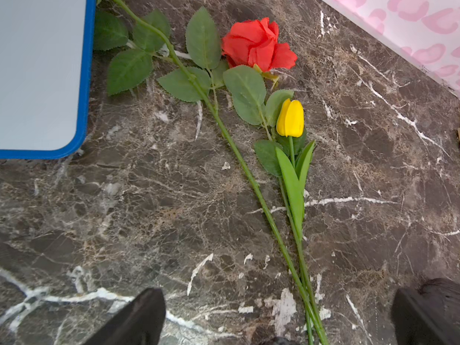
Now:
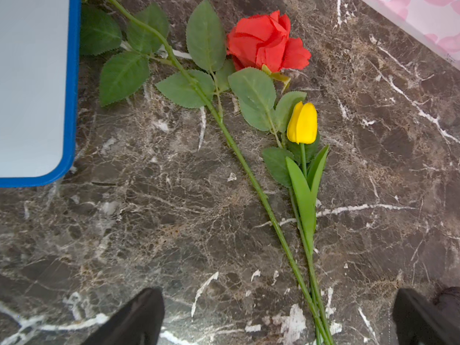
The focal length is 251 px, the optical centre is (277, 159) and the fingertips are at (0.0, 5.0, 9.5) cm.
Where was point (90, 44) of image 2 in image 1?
[100, 41]
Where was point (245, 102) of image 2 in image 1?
[238, 98]
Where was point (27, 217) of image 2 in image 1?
[36, 193]
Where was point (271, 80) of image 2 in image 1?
[261, 78]
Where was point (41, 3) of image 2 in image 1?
[62, 1]
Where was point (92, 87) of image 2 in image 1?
[100, 80]
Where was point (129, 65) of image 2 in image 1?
[134, 60]
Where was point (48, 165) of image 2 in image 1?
[61, 140]
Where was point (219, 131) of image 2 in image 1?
[214, 123]
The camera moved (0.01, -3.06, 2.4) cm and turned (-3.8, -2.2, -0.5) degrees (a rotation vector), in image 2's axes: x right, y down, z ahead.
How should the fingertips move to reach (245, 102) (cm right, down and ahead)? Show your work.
Same point in image 1: (238, 98)
Lens distortion: small
Corrected for the turn = (238, 98) rotated by (3.8, 2.2, 0.5) degrees = (248, 80)
Disparity in y = 80 - 102 = -22 px
Pixels from centre = 80 - 159 = -79 px
Depth = (focal length × move down - pixels from centre × move ahead) / disparity = (251 × (-3.06) - (-79) × 2.4) / (-22) = (-768.06 - (-189.6)) / (-22) = -578.46 / (-22) = 26.3 cm
Right of the camera ≈ -3.4 cm
Down from the camera ≈ -5.6 cm
Offset = (right, down, depth) - fingertips = (-3.4, -5.6, 26.3) - (0.0, 5.0, 9.5) = (-3.4, -10.6, 16.8) cm
Between the fingers? no
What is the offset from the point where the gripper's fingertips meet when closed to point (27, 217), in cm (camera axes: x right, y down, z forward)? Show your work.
Same point in image 1: (36, 193)
Lens distortion: small
Corrected for the turn = (36, 193) rotated by (3.8, 2.2, 0.5) degrees = (55, 173)
Disparity in y = 173 - 217 = -44 px
Pixels from centre = 173 - 159 = 14 px
Depth = (focal length × move down - pixels from centre × move ahead) / disparity = (251 × (-3.06) - 14 × 2.4) / (-44) = (-768.06 - 33.6) / (-44) = -801.66 / (-44) = 18.2 cm
Right of the camera ≈ -18.2 cm
Down from the camera ≈ 3.9 cm
Offset = (right, down, depth) - fingertips = (-18.2, 3.9, 18.2) - (0.0, 5.0, 9.5) = (-18.2, -1.1, 8.7) cm
Between the fingers? no
